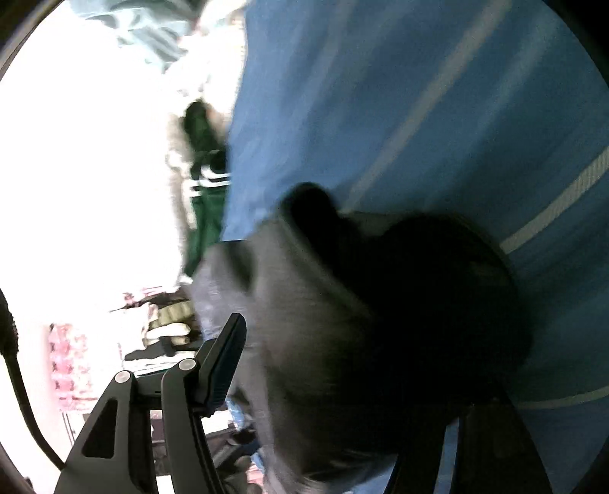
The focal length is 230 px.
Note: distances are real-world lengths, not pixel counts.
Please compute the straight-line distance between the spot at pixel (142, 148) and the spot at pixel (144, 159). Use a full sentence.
The real-world distance between the spot at pixel (142, 148) and the spot at pixel (144, 159) is approximately 6.6 cm.
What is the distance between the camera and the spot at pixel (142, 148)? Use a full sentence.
From the viewpoint of this photo, the spot at pixel (142, 148) is 81.5 cm away.
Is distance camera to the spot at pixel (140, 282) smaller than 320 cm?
yes
